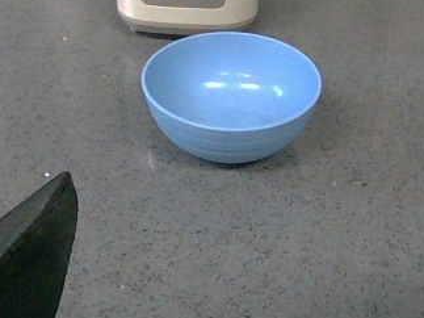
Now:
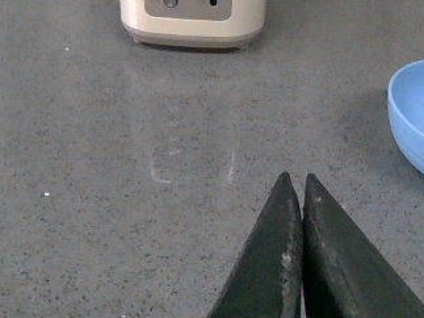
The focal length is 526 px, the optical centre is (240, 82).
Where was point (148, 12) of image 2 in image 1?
[144, 1]
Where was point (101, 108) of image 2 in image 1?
[99, 94]
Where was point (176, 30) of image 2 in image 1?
[171, 19]
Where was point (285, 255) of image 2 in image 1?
on the gripper
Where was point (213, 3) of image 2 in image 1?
out of view
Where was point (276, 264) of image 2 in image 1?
on the gripper
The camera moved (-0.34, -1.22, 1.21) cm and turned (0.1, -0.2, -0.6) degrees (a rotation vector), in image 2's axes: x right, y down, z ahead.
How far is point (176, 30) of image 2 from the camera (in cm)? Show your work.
Same point in image 1: (171, 19)
Lens distortion: small
With the camera's turn undone = (171, 19) rotated by (-0.1, 0.2, 0.6) degrees = (174, 19)
Disparity in y = 19 - 30 = -11 px
Pixels from centre = 19 - 82 = -63 px
Depth = (focal length × move down - pixels from centre × move ahead) / disparity = (526 × (-1.22) - (-63) × 1.21) / (-11) = (-641.72 - (-76.23)) / (-11) = -565.49 / (-11) = 51.4 cm
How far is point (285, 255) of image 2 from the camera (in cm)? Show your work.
Same point in image 1: it moves with the camera, so can't triangulate
Depth by eye ≈ 7.6 cm
